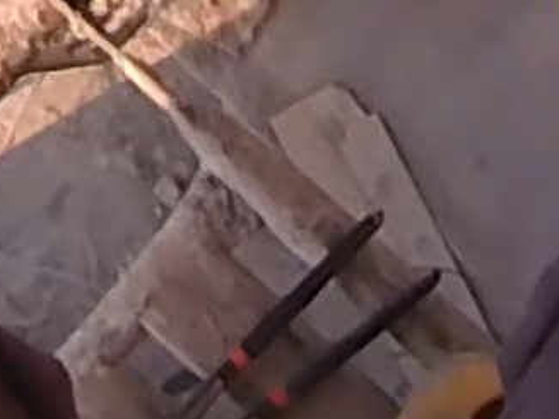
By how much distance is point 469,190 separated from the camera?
8.359 feet

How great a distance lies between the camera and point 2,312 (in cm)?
287.1

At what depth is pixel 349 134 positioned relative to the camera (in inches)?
103.10

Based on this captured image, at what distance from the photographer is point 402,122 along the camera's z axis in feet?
8.42

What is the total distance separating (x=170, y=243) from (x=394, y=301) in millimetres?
140

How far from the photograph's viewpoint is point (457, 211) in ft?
8.45

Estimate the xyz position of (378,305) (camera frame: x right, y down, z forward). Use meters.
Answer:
(0.060, 0.058, 0.793)

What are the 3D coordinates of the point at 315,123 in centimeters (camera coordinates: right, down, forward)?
(7.2, -17.2, 263.0)

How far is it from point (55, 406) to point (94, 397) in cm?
25.1

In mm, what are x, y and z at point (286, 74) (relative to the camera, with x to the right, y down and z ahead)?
(13, -270, 2615)

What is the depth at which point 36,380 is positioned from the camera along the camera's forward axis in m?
0.54

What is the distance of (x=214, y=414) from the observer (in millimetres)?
792

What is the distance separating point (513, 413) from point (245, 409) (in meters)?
0.28

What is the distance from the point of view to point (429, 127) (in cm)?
254.5

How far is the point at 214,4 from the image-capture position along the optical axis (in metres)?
2.54
